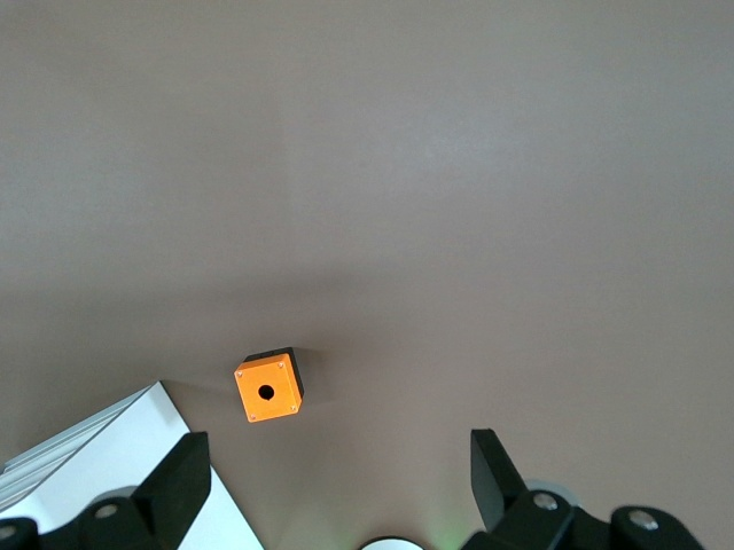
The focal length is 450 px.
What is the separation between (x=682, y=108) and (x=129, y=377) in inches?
34.86

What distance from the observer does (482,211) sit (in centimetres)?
62.5

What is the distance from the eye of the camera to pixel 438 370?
66.7cm

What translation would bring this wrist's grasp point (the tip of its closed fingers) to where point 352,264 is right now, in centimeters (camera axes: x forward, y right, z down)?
(47.7, -1.4, -7.8)

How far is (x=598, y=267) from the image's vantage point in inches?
25.08

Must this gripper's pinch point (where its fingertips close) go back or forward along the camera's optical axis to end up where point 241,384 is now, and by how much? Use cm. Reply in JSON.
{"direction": "forward", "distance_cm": 44.6}

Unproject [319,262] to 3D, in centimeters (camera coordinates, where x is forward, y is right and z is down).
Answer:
(64.1, -7.3, -2.0)

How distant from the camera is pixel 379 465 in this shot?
69.6 centimetres

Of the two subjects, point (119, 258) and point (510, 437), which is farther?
point (510, 437)

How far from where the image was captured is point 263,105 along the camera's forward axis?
604mm

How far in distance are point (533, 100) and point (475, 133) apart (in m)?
0.09

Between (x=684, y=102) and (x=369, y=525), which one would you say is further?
(x=369, y=525)

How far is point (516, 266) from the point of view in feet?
2.09

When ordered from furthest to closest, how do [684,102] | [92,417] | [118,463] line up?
[92,417], [684,102], [118,463]

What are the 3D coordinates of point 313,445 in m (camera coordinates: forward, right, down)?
(0.690, -0.088, 0.263)

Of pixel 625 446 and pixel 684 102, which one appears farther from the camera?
pixel 625 446

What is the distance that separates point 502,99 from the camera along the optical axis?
1.964 ft

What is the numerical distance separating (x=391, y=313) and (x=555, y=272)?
0.24 m

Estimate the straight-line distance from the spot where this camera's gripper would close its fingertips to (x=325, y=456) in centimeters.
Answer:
57.8

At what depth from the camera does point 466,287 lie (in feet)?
2.11

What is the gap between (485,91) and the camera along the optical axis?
0.60 metres

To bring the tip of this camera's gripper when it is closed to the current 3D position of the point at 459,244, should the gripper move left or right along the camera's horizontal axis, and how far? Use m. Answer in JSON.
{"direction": "right", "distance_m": 0.138}

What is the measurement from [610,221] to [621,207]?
0.02 metres

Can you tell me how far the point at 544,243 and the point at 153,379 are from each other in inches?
24.27

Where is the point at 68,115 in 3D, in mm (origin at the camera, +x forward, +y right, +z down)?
(610, -418, -225)

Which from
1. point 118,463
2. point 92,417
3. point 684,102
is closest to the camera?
point 118,463

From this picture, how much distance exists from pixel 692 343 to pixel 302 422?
1.963 ft
